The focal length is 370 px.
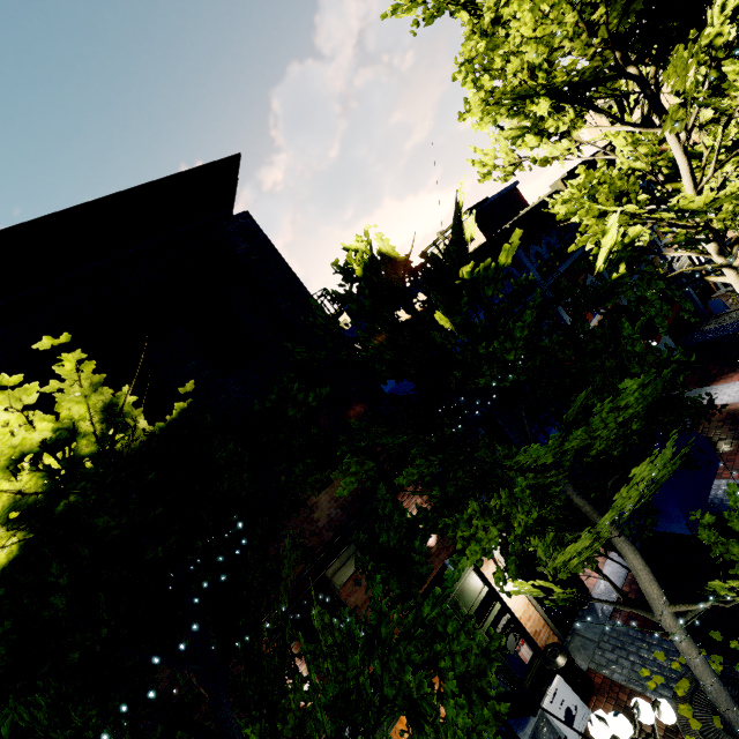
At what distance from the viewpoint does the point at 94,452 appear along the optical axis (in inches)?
112

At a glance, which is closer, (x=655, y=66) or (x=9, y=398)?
(x=9, y=398)

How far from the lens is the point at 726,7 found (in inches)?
288

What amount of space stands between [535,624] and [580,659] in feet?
4.63

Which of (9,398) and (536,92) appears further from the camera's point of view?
(536,92)

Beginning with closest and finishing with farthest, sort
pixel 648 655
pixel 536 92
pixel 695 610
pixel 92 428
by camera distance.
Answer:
pixel 92 428, pixel 695 610, pixel 648 655, pixel 536 92

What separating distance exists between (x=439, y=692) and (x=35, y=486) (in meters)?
4.43

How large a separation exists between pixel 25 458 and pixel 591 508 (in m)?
7.14

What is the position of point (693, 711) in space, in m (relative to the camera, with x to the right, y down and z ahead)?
(6.00, 6.34, 6.84)

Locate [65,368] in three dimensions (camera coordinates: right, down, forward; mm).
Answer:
(-2104, -4, 2555)

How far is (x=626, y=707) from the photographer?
7559 millimetres

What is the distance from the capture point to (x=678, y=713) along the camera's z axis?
696 centimetres

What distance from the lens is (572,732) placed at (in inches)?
295

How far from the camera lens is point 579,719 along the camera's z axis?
7621mm

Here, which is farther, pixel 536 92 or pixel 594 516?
pixel 536 92

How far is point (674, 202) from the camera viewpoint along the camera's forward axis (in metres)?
8.93

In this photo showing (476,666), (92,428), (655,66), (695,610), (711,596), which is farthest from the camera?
(655,66)

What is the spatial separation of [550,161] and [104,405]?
612 inches

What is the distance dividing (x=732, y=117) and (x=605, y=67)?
295 centimetres

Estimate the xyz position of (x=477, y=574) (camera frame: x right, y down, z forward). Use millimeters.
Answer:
(2536, 4815, 8680)

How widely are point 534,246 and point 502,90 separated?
6708 millimetres

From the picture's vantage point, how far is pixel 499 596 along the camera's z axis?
8.66 m

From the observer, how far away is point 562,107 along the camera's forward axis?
32.8 ft
